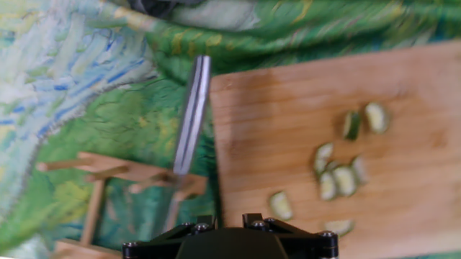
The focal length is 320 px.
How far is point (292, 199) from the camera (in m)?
0.384
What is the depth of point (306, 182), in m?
0.384
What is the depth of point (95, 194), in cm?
40.3
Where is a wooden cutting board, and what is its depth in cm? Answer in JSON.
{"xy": [281, 105], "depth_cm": 38.5}
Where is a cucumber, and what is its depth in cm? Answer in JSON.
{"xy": [279, 203], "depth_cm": 38.3}
